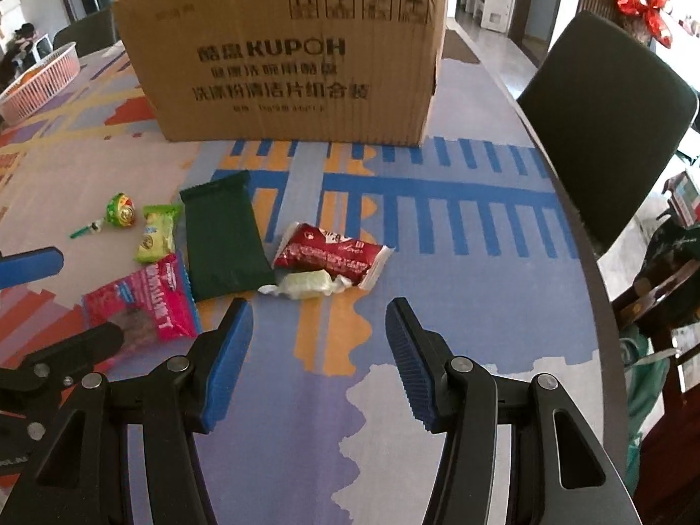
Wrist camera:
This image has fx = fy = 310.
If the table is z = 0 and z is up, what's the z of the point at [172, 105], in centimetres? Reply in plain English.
Measured up from the table, the point at [172, 105] is at 4.4 cm.
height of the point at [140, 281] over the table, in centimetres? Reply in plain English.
The point at [140, 281] is 1.7 cm above the table.
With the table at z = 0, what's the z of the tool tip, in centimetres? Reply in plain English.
The fingertips are 3.5 cm off the table.
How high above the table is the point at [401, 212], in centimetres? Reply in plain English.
The point at [401, 212] is 0.0 cm above the table.
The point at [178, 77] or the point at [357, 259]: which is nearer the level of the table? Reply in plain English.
The one that's lower is the point at [357, 259].
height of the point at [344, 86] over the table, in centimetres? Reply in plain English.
Measured up from the table, the point at [344, 86] is at 5.5 cm.
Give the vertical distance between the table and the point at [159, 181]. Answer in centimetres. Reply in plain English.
The point at [159, 181] is 0.0 cm above the table.
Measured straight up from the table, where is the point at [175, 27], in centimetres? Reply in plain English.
The point at [175, 27] is 11.4 cm above the table.
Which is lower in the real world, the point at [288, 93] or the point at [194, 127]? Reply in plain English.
The one that's lower is the point at [194, 127].
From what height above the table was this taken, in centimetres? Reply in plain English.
The lens's height over the table is 16.0 cm.
